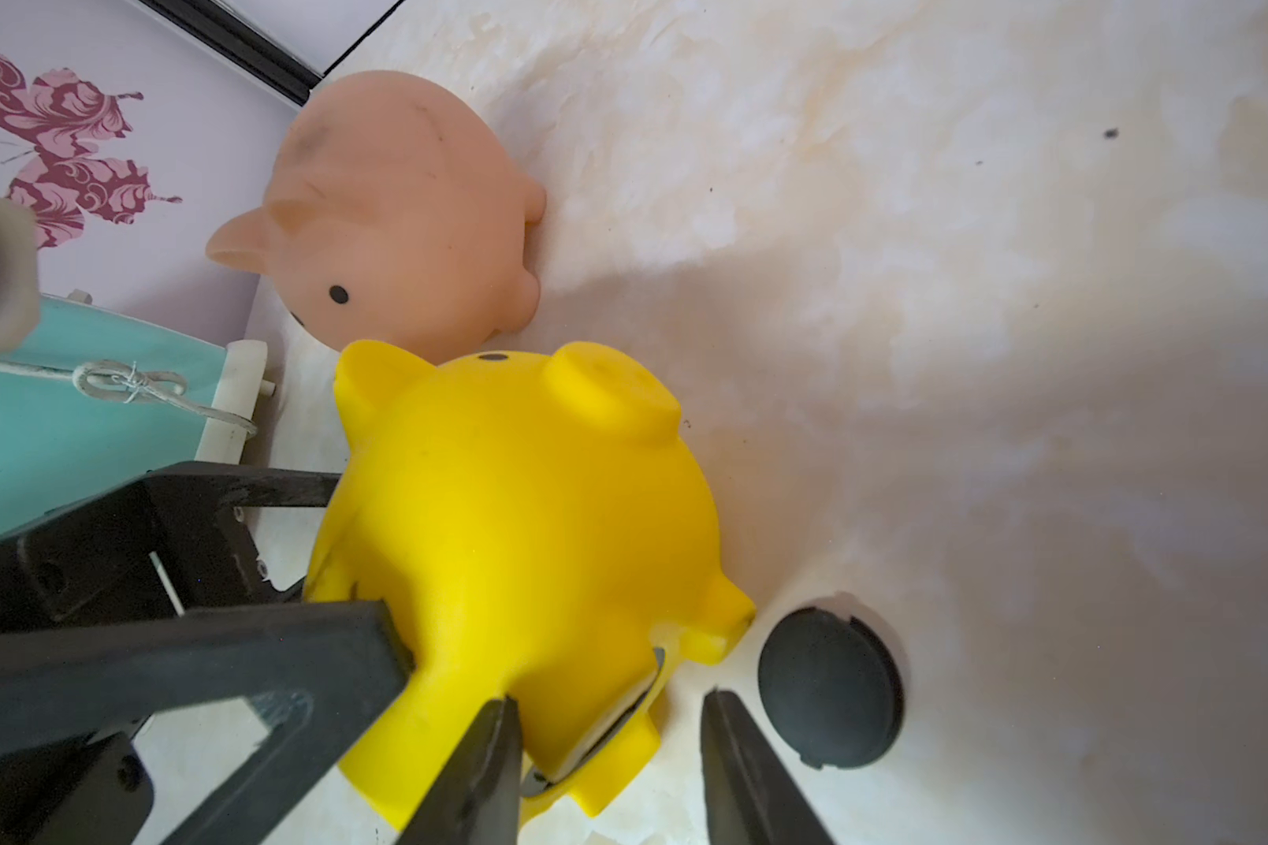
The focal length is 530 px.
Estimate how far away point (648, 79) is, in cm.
24.2
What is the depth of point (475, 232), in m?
0.22
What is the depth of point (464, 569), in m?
0.10
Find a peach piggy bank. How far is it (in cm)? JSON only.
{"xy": [386, 228], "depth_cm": 19.4}
